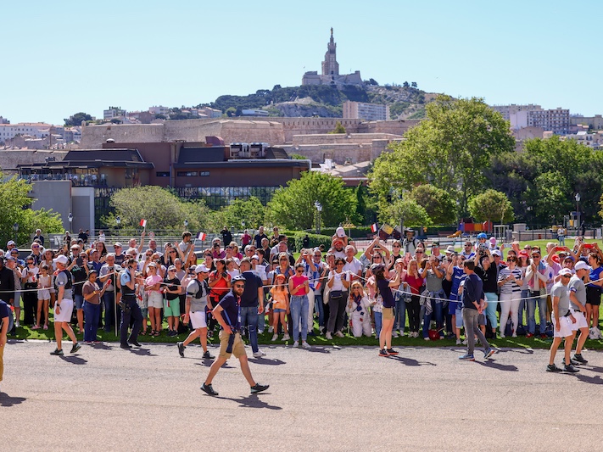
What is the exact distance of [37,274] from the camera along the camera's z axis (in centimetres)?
2035

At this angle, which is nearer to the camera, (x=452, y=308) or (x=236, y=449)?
(x=236, y=449)

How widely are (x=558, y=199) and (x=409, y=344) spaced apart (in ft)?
197

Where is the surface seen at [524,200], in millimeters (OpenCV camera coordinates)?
(18076, -2061, 77241)

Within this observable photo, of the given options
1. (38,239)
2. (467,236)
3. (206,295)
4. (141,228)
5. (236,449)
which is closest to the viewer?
(236,449)

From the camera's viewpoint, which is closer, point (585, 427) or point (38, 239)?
point (585, 427)

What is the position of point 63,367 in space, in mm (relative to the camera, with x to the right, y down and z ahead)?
(-3888, 2311, 15578)

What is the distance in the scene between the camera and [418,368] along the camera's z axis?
15.1m

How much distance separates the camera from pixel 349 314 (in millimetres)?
18231

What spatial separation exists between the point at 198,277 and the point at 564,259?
6.65m

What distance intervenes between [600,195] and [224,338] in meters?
68.7

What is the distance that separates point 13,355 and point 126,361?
2256mm

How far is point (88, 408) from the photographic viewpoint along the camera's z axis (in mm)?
12722

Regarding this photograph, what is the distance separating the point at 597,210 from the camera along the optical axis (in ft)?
250

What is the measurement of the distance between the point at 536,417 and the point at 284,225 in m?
61.7

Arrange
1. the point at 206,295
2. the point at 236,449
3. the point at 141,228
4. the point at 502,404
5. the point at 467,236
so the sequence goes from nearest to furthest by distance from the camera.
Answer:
the point at 236,449 → the point at 502,404 → the point at 206,295 → the point at 467,236 → the point at 141,228

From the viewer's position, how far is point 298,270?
17438mm

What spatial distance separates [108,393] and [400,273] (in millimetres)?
6444

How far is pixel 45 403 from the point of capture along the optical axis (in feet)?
42.7

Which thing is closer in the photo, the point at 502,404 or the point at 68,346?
the point at 502,404

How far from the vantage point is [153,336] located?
18.6 metres

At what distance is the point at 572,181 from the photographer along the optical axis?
7735cm

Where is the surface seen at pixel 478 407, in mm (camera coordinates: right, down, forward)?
(2321, 2377, 12483)
